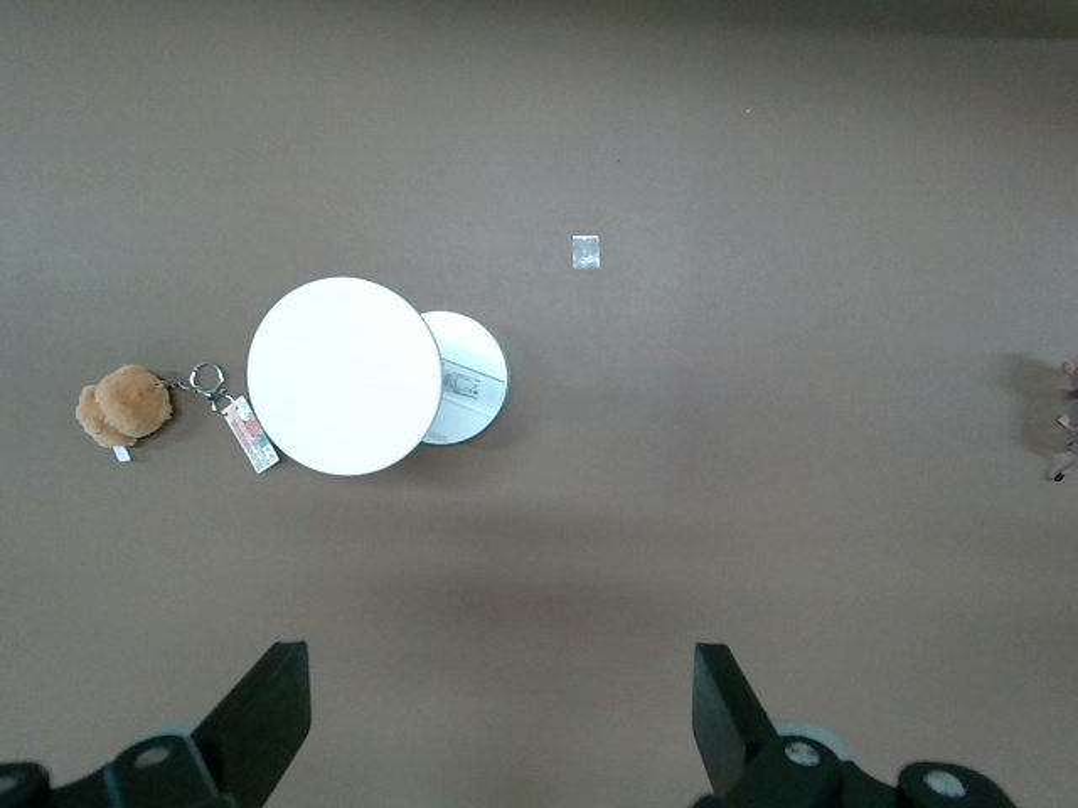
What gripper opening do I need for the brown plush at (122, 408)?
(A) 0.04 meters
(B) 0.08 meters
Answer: B
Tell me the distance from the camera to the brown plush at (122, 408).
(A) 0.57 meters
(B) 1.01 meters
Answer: A
